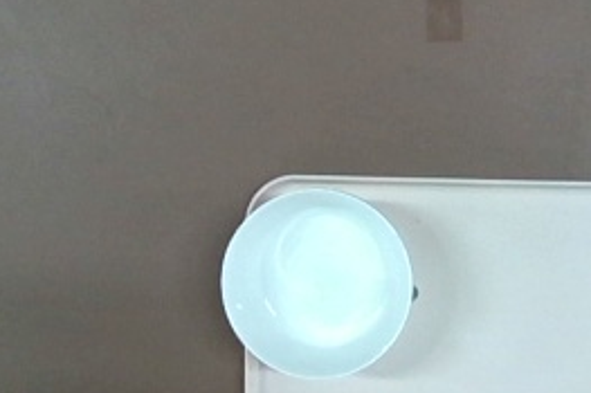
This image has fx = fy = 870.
[request] Keeping the camera still, which direction would the tray near [535, 382] have to move to be centred left-to-right in the image? Answer left or right.
[reply] Left.
[request] Tell me whether the tray near [535, 382] needs to go down or up in the image to reach the white bowl near [315, 266].
[reply] Up.
[request] Horizontally in the photo, is the path from the white bowl near [315, 266] to the tray near [535, 382] to the right or to the left?
[reply] Right.
